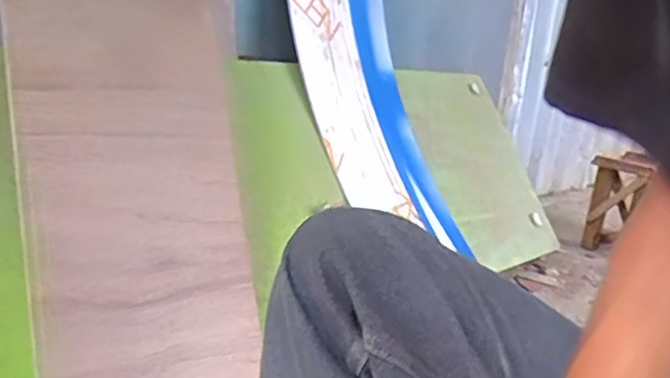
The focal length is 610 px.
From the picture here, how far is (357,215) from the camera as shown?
1.453 feet

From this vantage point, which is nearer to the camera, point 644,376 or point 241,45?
point 644,376

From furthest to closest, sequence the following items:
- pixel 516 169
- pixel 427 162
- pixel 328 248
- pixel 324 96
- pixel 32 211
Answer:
pixel 516 169 > pixel 427 162 > pixel 324 96 > pixel 32 211 > pixel 328 248

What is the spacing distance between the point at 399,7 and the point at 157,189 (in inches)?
43.77

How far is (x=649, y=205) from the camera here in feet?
1.234

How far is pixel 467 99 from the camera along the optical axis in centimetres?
192.3

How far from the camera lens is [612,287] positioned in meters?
0.365

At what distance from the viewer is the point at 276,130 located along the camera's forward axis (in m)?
1.307

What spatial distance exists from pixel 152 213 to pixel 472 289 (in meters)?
0.569

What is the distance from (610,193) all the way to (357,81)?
3.628 ft

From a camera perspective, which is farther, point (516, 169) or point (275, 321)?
point (516, 169)

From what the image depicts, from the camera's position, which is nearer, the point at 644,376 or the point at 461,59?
the point at 644,376

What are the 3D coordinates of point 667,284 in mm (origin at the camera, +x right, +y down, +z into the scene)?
(189, 54, 348)

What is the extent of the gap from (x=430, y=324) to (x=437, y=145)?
1.292m

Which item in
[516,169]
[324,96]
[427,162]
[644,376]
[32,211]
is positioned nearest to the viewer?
[644,376]

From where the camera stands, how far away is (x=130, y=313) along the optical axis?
31.43 inches

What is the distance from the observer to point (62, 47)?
73.8cm

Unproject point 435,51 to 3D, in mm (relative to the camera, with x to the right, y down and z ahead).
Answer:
(309, -424, 1902)

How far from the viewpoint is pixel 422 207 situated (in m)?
1.458

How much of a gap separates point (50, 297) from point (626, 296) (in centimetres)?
65.3

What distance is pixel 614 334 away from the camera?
34.4 centimetres

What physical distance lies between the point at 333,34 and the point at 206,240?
2.517 ft

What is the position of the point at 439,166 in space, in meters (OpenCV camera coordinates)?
(0.275, -0.060, 1.611)
